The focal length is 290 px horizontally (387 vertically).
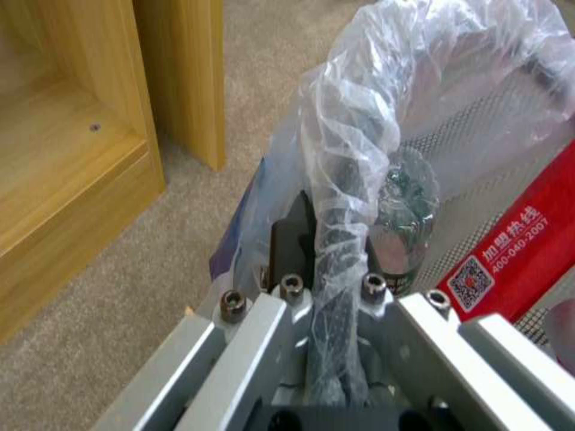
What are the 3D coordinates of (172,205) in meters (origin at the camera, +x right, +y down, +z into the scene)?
(-0.191, -0.016, 0.490)

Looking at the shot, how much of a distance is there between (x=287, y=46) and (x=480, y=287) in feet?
2.995

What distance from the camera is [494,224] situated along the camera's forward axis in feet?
0.629

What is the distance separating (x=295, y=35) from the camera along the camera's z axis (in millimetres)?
1009

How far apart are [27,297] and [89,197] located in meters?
0.113

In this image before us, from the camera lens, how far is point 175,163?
0.532 meters

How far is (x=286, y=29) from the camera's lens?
1021 mm

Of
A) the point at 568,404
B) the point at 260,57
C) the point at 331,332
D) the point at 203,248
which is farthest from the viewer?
the point at 260,57

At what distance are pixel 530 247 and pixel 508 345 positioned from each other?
0.129m

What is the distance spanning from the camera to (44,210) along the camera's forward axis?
0.342 m

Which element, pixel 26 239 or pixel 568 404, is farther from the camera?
pixel 26 239

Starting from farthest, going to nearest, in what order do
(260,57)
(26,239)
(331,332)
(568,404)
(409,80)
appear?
(260,57), (26,239), (409,80), (331,332), (568,404)

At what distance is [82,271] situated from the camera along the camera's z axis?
0.407 m

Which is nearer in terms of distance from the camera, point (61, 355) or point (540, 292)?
point (540, 292)

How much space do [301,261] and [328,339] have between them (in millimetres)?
25

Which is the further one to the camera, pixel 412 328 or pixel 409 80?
pixel 409 80

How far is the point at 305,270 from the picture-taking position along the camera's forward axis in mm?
110

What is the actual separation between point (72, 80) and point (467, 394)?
0.580m

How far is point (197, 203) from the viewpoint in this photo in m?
0.504

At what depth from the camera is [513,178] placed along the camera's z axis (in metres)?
0.183

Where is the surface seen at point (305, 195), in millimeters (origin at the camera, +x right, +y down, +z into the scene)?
(9, -7, 131)

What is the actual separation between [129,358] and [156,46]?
344mm

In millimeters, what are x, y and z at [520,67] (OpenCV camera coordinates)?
(110, -53, 134)
